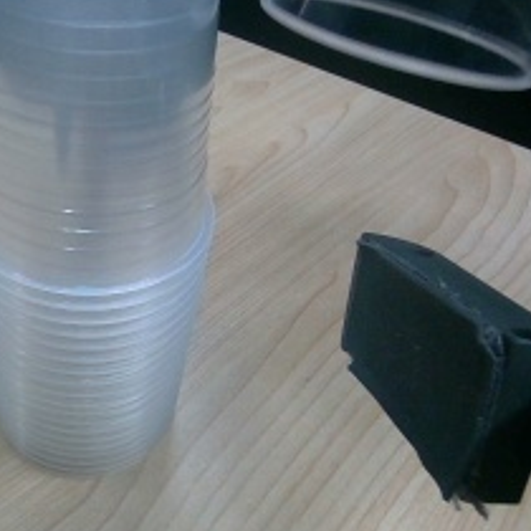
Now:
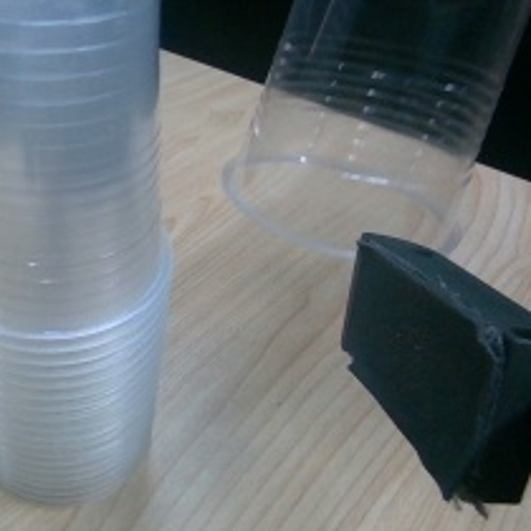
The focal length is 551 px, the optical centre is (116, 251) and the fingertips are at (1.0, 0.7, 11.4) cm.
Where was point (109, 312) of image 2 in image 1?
[147, 269]
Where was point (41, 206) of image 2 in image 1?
[79, 159]
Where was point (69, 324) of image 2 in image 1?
[103, 280]
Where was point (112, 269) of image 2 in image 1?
[152, 222]
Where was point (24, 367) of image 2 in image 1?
[50, 325]
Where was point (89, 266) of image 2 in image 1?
[128, 217]
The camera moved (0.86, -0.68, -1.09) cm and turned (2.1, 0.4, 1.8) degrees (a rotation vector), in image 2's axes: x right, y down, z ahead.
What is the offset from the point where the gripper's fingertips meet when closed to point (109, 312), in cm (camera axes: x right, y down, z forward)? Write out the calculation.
Match in image 1: (147, 269)
Lens distortion: small
Corrected for the turn = (147, 269) rotated by (-2.1, -0.4, -1.8) degrees = (144, 288)
Shift in x = 144 - 109 = 35 px
Pixels from centre = 144 - 116 = 28 px
Depth = (focal length · move right - pixels from centre · move ahead) / shift = (551 · 0.86 - 28 · (-1.09)) / 35 = (473.86 - (-30.52)) / 35 = 504.38 / 35 = 14.4 cm
Right of the camera = (x - centre x) · depth / focal length = (109 - 116) · 14.4 / 551 = -0.2 cm
Down from the camera = (y - centre y) · depth / focal length = (312 - 251) · 14.4 / 551 = 1.6 cm
Offset = (right, down, depth) - fingertips = (-0.2, 1.6, 14.4) - (1.0, 0.7, 11.4) = (-1.2, 0.9, 3.0) cm
Would closing now pinch that exact spot? no
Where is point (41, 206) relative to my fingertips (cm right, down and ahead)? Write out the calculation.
Match in image 1: (79, 159)
Lens distortion: small
Corrected for the turn = (79, 159) rotated by (-2.1, -0.4, -1.8) degrees = (73, 181)
Shift in x = 73 - 41 = 32 px
Pixels from centre = 73 - 116 = -43 px
Depth = (focal length · move right - pixels from centre · move ahead) / shift = (551 · 0.86 - (-43) · (-1.09)) / 32 = (473.86 - 46.87) / 32 = 426.99 / 32 = 13.3 cm
Right of the camera = (x - centre x) · depth / focal length = (41 - 116) · 13.3 / 551 = -1.8 cm
Down from the camera = (y - centre y) · depth / focal length = (206 - 251) · 13.3 / 551 = -1.1 cm
Offset = (right, down, depth) - fingertips = (-1.8, -1.1, 13.3) - (1.0, 0.7, 11.4) = (-2.8, -1.8, 1.9) cm
Would closing now pinch that exact spot? no
